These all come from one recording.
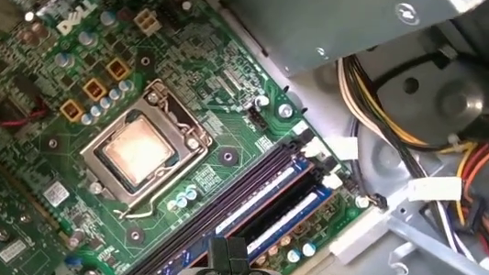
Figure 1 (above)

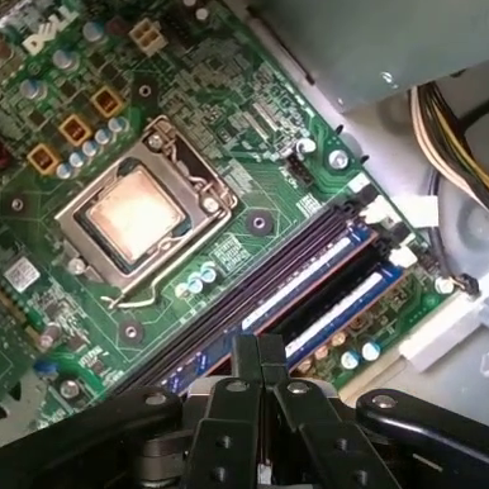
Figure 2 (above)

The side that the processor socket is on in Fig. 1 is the left.
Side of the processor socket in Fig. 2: left.
